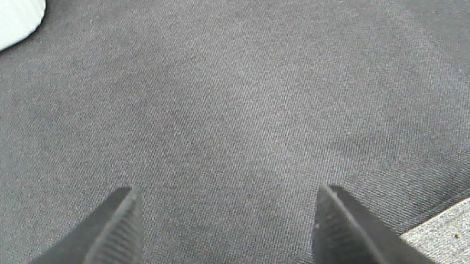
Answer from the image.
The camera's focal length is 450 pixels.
(1) What is the depth value of the grey table strip located at (452, 243)? A rough figure will do. Write numbers in words.
Solution: Thirty-two centimetres.
(2) Robot, how far up or down in your own frame do you need to shift to line up with the grey table strip located at (452, 243)? A rough figure will do. Write numbers in words.
Solution: Down fourteen centimetres.
(3) lateral delta fingertips to the grey table strip located at (452, 243)
A rough figure will do. Write numbers in words.
Solution: Right sixteen centimetres.
